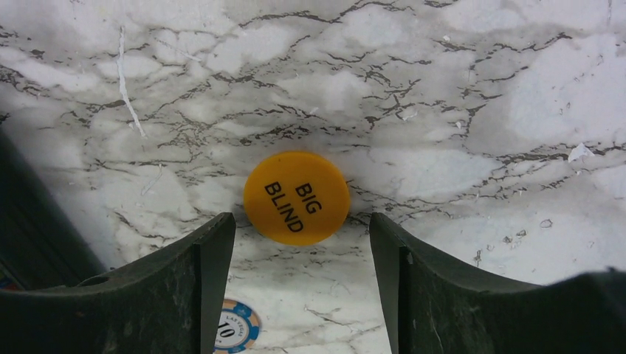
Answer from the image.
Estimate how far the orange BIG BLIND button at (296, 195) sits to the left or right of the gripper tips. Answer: left: 0.3cm
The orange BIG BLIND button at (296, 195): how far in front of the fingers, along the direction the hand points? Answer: roughly 0.6cm
